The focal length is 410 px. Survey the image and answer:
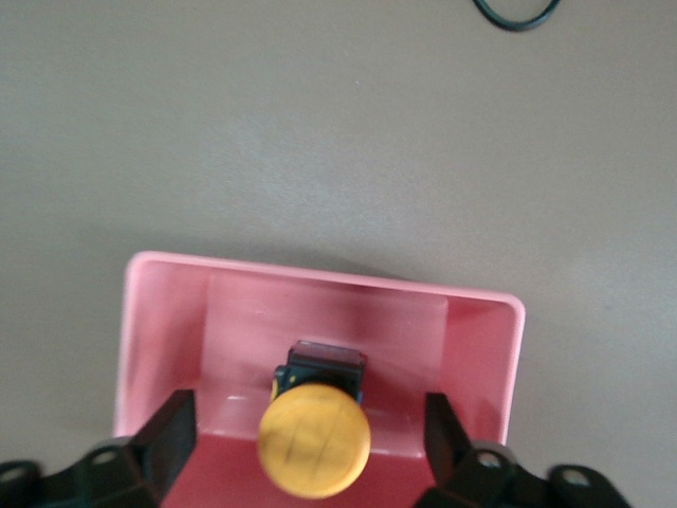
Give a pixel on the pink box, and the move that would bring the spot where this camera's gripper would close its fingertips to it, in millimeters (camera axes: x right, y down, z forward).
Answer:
(480, 339), offset (71, -24, 12)

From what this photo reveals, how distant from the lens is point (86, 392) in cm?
21.7

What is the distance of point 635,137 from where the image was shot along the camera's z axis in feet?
0.703

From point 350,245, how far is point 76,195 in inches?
5.74

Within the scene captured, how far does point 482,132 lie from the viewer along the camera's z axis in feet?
0.699

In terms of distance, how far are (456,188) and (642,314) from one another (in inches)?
4.82

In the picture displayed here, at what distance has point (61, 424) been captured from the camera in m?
0.218

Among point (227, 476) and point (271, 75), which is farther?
point (271, 75)

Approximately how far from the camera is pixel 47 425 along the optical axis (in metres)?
0.218

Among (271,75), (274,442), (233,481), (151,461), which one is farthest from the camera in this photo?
(271,75)

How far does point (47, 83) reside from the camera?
0.210 m

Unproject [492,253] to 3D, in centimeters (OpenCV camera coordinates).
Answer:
(8.0, -0.1, 21.6)

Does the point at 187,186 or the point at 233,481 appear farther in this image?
the point at 187,186

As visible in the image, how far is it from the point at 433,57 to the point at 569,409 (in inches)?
7.93

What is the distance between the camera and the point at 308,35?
0.689 ft

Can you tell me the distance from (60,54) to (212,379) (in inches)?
7.30

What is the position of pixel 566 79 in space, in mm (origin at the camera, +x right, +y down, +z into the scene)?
(118, -92, 212)

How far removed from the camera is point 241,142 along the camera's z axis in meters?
0.212
